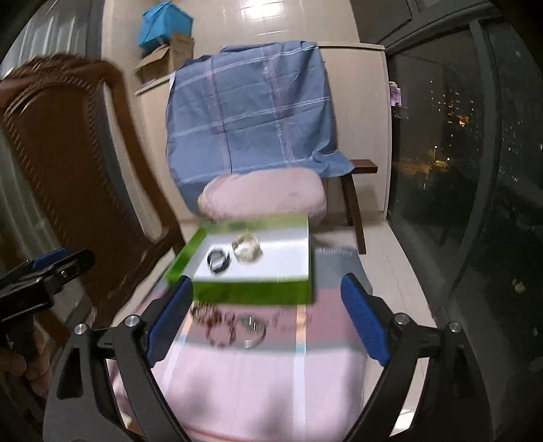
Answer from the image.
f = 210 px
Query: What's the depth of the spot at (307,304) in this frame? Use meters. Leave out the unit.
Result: 0.335
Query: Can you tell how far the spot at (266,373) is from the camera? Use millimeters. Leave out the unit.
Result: 240
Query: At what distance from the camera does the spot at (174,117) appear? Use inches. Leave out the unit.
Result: 40.3
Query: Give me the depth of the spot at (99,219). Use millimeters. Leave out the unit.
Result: 294
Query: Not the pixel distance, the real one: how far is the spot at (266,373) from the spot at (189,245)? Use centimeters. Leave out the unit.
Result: 32.6
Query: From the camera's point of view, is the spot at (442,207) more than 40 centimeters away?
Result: Yes
